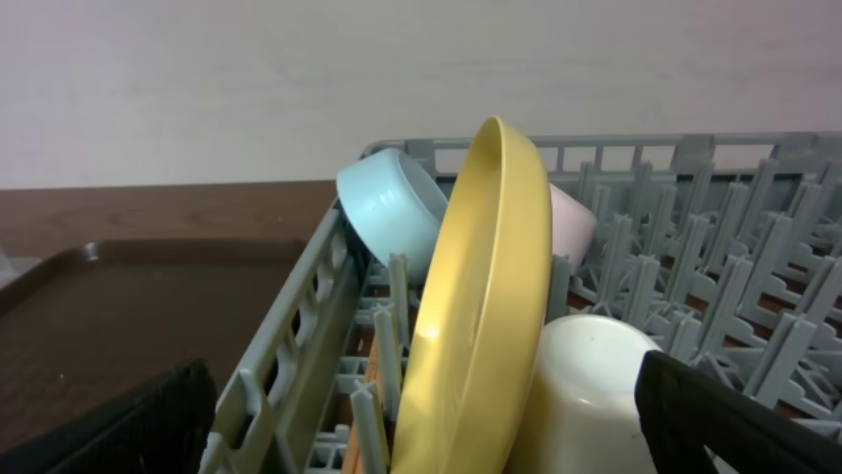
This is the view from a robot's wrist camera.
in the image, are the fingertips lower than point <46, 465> no
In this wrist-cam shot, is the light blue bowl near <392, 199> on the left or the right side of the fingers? left
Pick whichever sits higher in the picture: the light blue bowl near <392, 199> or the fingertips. the light blue bowl near <392, 199>
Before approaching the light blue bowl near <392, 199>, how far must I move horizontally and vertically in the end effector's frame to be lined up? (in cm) 1.9 cm to the left; 3.6 cm down
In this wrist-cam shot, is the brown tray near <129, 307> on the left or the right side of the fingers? left
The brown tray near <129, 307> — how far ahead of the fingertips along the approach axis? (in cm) about 25.5 cm
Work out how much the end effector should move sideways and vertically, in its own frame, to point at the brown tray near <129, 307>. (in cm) 26.7 cm to the left; 15.2 cm down
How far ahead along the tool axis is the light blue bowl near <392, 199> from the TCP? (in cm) about 22.6 cm
